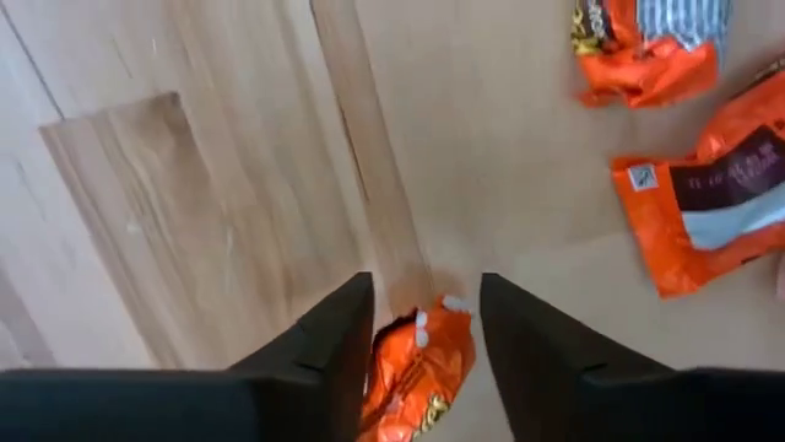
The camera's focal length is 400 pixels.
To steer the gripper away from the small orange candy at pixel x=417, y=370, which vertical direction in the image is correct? up
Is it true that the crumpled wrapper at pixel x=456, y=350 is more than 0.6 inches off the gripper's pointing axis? yes
